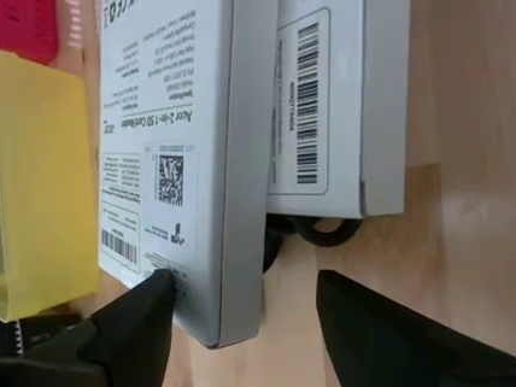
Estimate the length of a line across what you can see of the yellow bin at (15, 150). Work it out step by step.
True size ≈ 17.7 cm
Edges: (8, 53), (29, 314)
Size in the image = √((29 − 8)² + (314 − 53)²) = 262 px
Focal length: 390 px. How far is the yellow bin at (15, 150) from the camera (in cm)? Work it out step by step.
Depth = focal length × true size / size in the image = 390 × 17.7 / 262 = 26.3 cm
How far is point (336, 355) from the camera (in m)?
0.09
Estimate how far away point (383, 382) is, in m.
0.07
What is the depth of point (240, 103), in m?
0.09
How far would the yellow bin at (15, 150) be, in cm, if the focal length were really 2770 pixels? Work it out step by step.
Depth = focal length × true size / size in the image = 2770 × 17.7 / 262 = 187.1 cm
